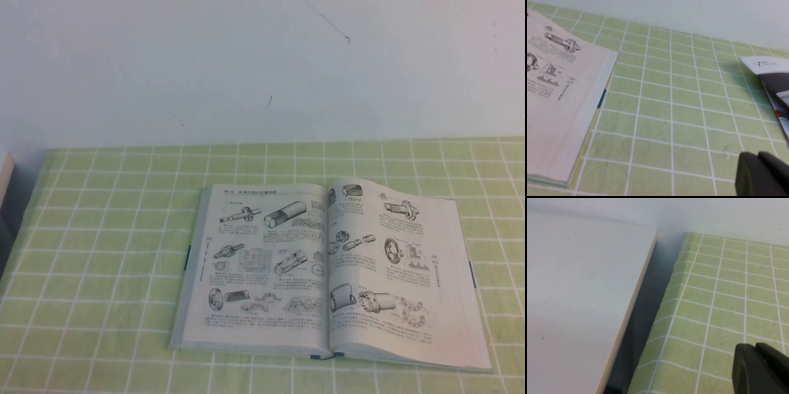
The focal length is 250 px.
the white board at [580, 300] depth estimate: 36.8 cm
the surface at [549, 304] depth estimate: 35.8 cm
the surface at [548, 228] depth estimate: 55.3 cm
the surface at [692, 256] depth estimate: 48.6 cm
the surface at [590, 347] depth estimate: 30.1 cm
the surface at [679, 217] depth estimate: 55.9 cm
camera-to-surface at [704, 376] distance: 27.5 cm
